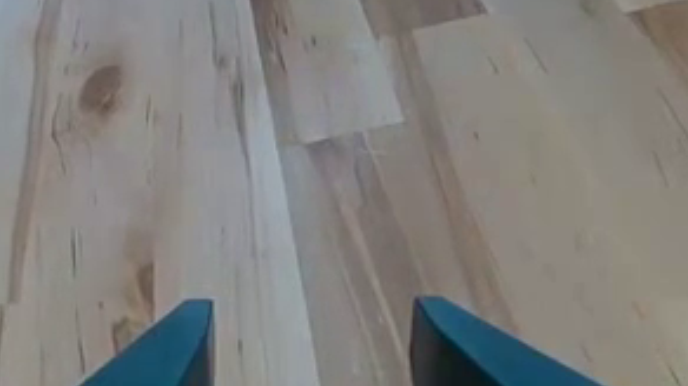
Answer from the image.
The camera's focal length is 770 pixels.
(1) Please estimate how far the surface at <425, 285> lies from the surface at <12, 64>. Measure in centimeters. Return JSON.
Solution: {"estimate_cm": 21.1}
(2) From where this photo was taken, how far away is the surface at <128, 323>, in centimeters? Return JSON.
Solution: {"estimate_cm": 21.5}
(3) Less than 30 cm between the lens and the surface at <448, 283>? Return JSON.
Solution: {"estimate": true}
